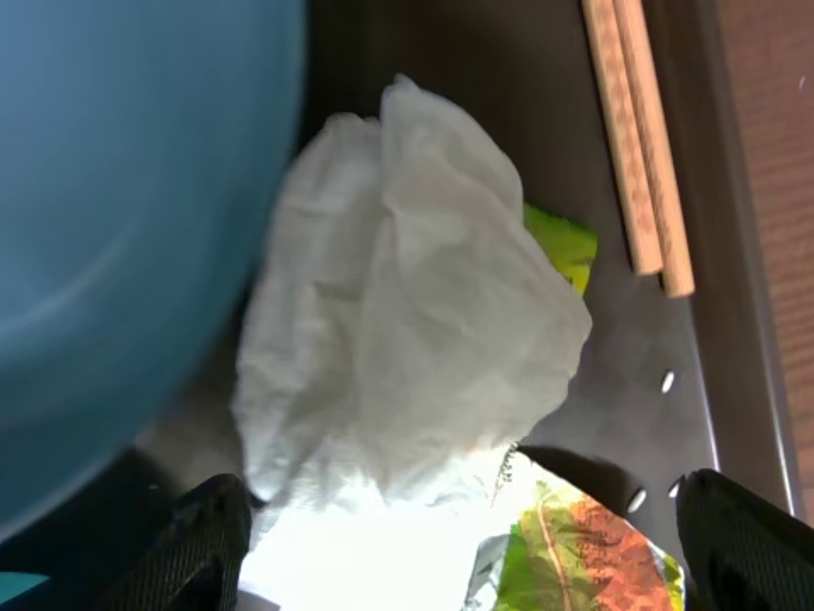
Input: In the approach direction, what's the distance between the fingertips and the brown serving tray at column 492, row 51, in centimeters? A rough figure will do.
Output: roughly 9 cm
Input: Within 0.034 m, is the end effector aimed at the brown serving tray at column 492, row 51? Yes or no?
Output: no
